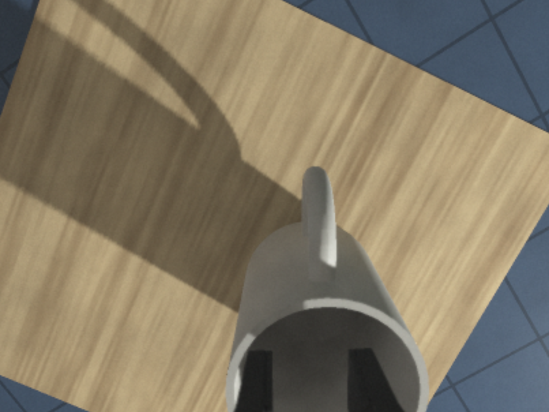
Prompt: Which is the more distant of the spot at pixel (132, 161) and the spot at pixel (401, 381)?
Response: The spot at pixel (132, 161).

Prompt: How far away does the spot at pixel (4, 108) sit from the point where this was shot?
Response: 27.8 cm.

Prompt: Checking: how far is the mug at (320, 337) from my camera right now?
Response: 29.8 cm.

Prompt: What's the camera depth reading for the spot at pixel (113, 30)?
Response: 27.0 cm.

